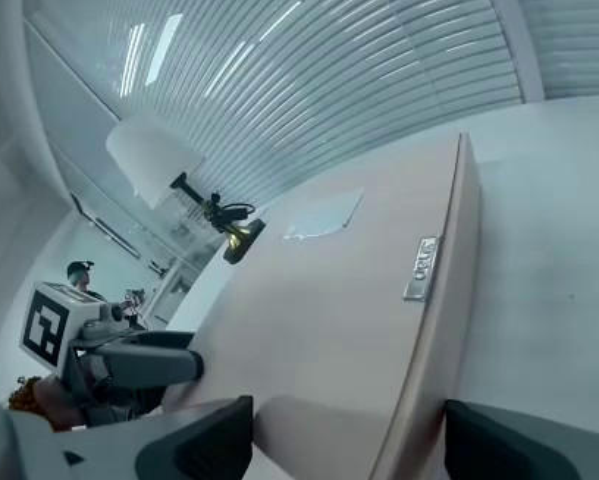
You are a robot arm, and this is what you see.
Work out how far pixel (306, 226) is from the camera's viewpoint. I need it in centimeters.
15.9 centimeters
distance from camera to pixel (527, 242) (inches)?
4.3 inches
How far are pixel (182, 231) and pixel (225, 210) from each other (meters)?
1.675 meters
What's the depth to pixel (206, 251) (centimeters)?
204.9 centimeters
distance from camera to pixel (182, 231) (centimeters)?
193.9 centimeters
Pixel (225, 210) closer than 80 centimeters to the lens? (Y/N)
Y
